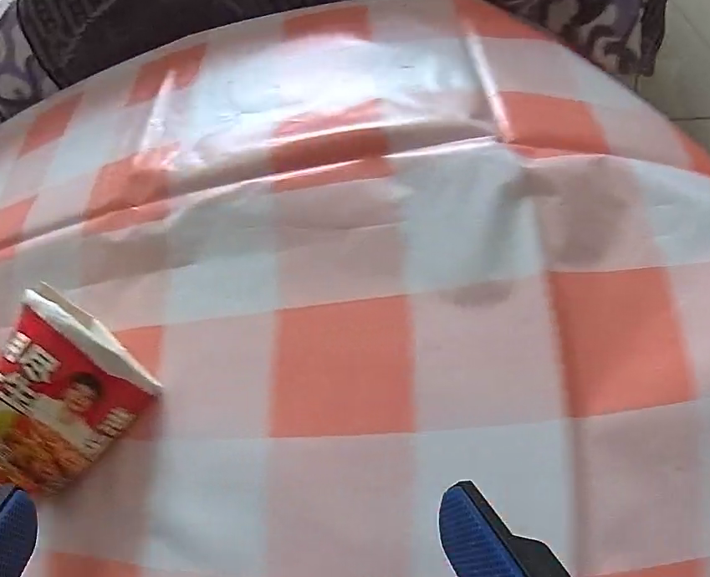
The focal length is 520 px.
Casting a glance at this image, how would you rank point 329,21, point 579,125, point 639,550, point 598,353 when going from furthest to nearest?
point 329,21 > point 579,125 > point 598,353 > point 639,550

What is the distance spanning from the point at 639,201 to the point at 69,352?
0.248 meters

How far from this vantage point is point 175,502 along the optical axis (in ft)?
0.618

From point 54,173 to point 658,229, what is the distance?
34.6cm

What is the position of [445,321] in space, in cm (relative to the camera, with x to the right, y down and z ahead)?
(3.5, 1.2, 19.6)

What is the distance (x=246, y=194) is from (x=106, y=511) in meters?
0.161

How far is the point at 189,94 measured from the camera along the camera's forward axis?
0.969 ft

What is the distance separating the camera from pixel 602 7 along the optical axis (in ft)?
1.040

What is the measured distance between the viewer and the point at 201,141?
26.5 cm

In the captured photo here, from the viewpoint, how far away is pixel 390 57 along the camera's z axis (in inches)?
10.67

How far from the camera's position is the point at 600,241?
0.634 feet

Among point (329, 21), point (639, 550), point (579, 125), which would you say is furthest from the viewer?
point (329, 21)

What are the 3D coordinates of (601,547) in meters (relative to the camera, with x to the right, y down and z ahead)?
(0.090, 0.083, 0.147)

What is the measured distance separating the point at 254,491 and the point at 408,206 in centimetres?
13.2

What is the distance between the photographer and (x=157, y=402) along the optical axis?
0.692 feet

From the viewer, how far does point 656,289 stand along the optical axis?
180 millimetres

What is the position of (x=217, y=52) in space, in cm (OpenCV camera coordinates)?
(-8.5, -16.3, 31.6)

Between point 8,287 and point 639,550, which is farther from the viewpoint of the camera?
point 8,287

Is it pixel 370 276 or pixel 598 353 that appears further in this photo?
pixel 370 276

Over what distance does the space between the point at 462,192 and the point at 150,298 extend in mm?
153

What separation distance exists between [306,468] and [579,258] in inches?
5.26

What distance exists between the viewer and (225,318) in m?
0.222

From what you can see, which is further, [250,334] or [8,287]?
[8,287]
